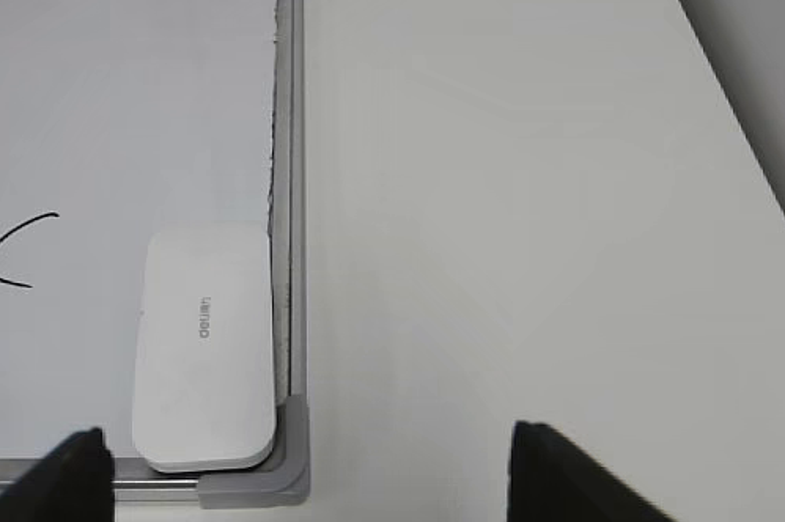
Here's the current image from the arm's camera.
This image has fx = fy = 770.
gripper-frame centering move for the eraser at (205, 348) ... left: 0.044 meters; down: 0.089 meters
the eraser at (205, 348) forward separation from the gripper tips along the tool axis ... 0.224 meters
